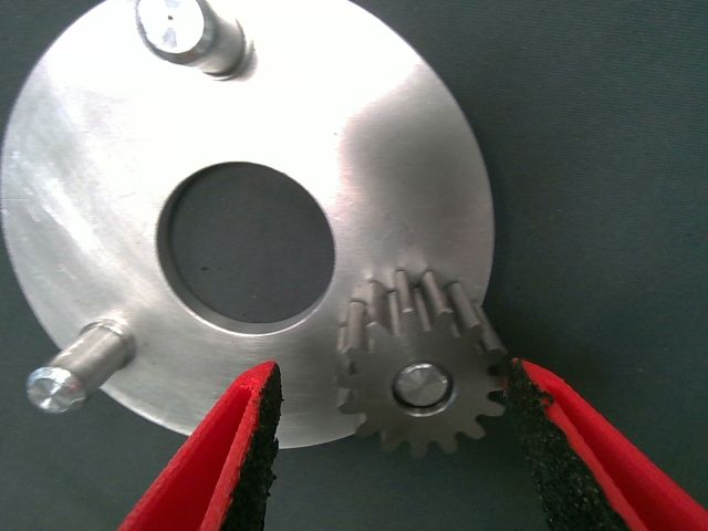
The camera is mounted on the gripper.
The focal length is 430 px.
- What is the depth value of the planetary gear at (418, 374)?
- 9.8 centimeters.
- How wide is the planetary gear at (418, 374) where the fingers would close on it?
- 3.5 centimeters.
